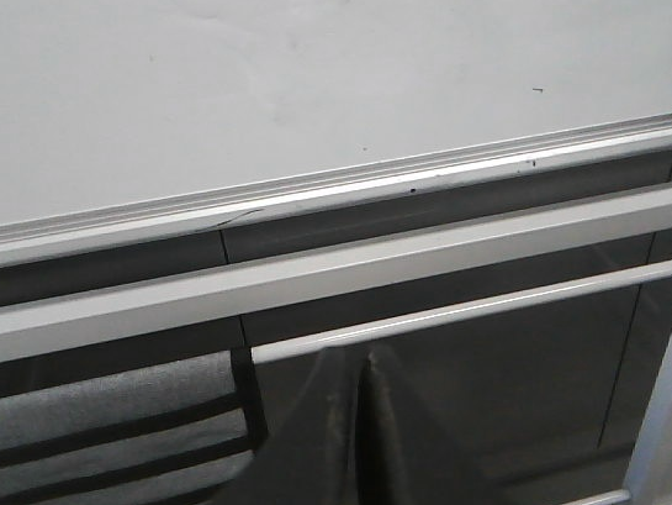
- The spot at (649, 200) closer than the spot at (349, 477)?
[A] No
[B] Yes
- A
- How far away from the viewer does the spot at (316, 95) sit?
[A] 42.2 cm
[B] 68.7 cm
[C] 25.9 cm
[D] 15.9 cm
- C
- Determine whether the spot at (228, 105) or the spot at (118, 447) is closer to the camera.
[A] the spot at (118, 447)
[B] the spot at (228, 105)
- B
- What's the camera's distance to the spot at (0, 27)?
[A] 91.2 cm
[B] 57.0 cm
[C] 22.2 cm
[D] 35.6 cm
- C
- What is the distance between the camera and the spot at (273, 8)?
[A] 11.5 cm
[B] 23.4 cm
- B
